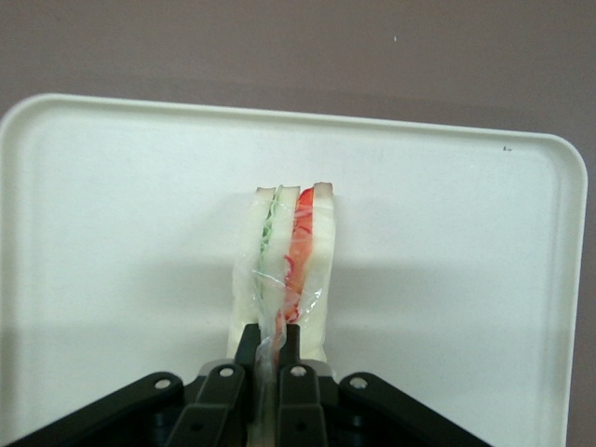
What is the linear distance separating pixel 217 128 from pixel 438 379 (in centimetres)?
22.5

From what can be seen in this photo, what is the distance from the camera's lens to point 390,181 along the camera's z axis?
24.1 centimetres

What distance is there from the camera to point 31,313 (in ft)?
0.719

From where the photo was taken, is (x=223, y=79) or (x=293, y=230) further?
(x=223, y=79)

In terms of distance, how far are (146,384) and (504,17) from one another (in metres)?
0.302

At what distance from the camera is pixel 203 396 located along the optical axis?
0.104 m

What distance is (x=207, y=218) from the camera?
0.749 ft

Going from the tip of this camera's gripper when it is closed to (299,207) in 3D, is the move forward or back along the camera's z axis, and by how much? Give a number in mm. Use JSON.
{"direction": "forward", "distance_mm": 22}

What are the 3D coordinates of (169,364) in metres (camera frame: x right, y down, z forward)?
(-0.084, 0.087, 0.230)

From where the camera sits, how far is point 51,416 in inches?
8.79

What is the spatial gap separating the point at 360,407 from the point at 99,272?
188 millimetres

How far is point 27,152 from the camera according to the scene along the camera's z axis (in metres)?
0.214

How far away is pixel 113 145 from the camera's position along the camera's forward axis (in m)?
0.220

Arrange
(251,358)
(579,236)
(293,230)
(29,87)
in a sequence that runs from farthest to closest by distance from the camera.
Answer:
(579,236) → (29,87) → (293,230) → (251,358)

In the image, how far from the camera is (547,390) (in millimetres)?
259

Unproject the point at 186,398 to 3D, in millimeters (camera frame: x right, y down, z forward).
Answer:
(-35, 52, 110)

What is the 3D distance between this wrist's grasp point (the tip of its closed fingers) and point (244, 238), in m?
0.051

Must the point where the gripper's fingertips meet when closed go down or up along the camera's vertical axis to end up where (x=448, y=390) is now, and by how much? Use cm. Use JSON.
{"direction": "down", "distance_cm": 6.1}

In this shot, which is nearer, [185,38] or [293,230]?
[293,230]

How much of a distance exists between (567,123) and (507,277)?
118mm

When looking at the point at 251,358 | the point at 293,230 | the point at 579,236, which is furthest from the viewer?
the point at 579,236

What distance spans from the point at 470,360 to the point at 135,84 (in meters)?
0.289

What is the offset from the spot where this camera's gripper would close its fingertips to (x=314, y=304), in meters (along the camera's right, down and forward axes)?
(0.018, -0.018, 0.002)

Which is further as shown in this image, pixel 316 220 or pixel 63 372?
pixel 63 372

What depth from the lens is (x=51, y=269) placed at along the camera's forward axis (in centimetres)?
21.9

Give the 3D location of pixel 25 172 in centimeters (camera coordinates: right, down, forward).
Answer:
(-16.4, -3.3, 21.4)
